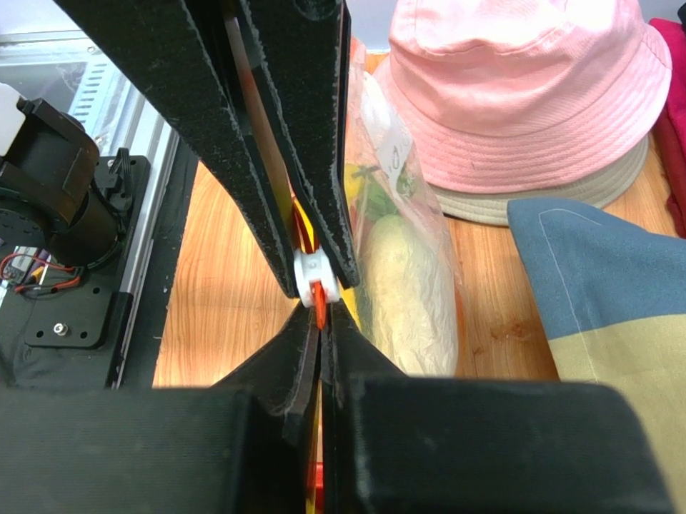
* **the surface at <516, 193> z distance from camera (centimeters):** 40
* **the surface at <584, 205> z distance from camera (centimeters):** 32
* **the surface at <304, 394> z distance from camera (centimeters):** 7
* **the surface at <22, 105> z distance from camera (centimeters):** 29
* **the surface at <540, 173> z distance from camera (centimeters):** 38
* **the surface at <573, 248> z distance from camera (centimeters):** 30
* **spatial distance the surface at <540, 173> to the surface at <573, 248> (centimeters):** 10
* **the surface at <613, 65> camera depth (centimeters):** 34
